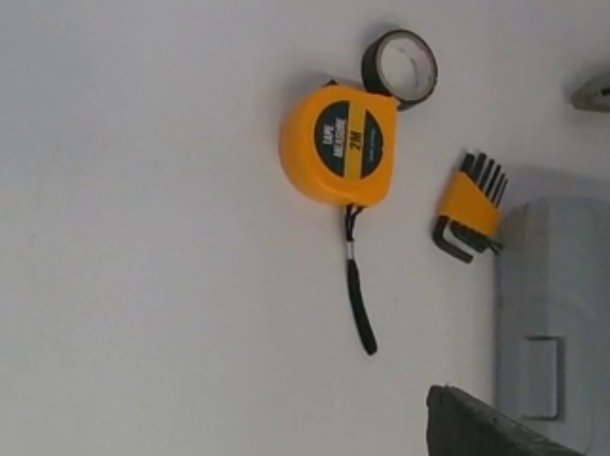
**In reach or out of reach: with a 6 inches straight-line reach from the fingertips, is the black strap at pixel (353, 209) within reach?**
No

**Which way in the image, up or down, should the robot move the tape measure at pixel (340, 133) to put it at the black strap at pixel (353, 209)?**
down

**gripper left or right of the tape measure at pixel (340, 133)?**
left

